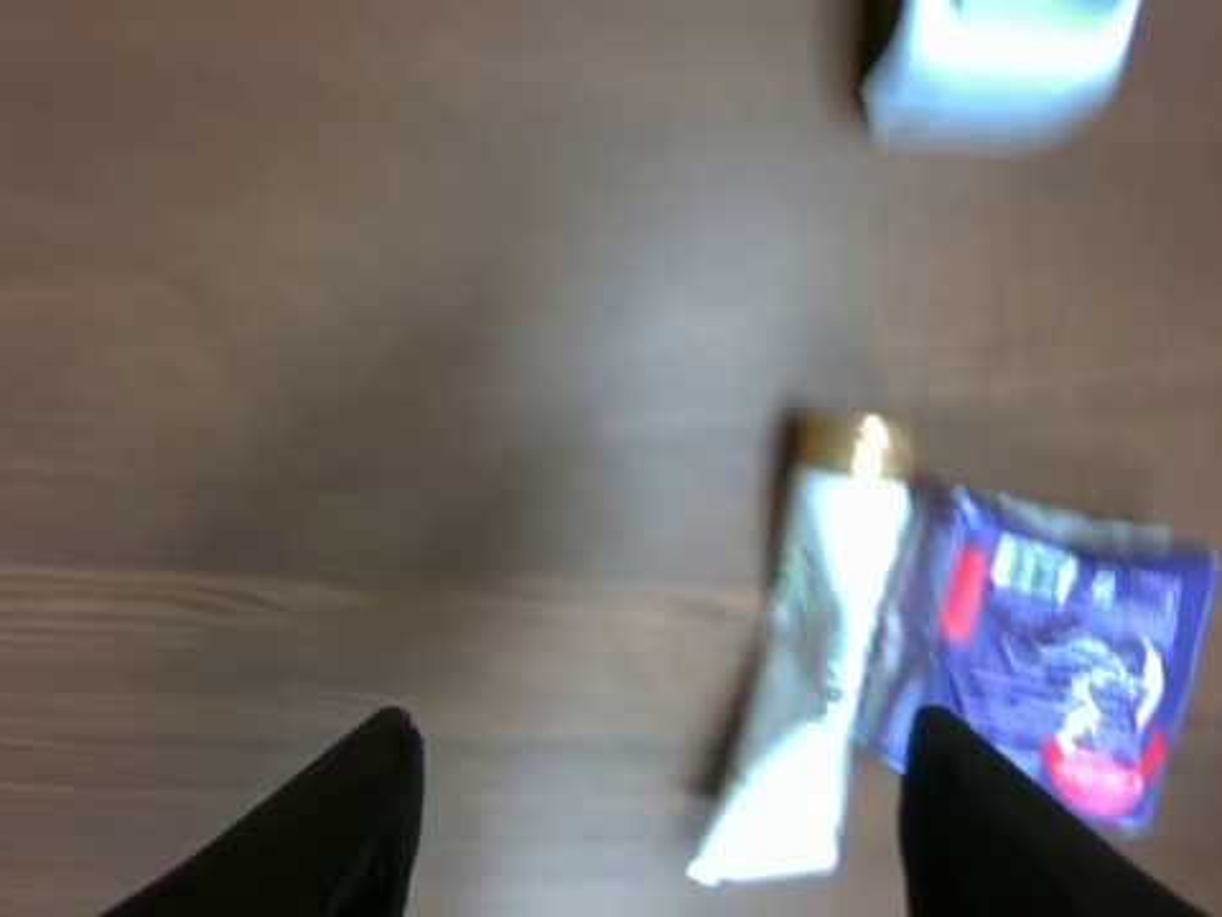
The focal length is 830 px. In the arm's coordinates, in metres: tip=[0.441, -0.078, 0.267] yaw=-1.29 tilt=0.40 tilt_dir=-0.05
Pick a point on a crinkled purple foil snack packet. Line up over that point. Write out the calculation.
Crinkled purple foil snack packet: at (1047, 615)
Spot straight below the gripper: (560, 491)
Error right in the image ≈ 0.195 m
Error up in the image ≈ -0.044 m
Image right, in the arm's axes = (cos(yaw), sin(yaw)) = (cos(-1.29), sin(-1.29)) = (0.277, -0.961)
Image up, in the arm's axes = (-sin(yaw), cos(yaw)) = (0.961, 0.277)
Move = error right × image right + error up × image up = 0.195 × (0.277, -0.961) + (-0.044) × (0.961, 0.277) = (0.012, -0.200) m
Target = tip + move = (0.441, -0.078) + (0.012, -0.200) = (0.453, -0.278) m
Length of the move = √(0.012² + (-0.200)²) = 0.200 m
Lined up to begin with (within 0.02 m)? 0.200 ≥ 0.02, so no
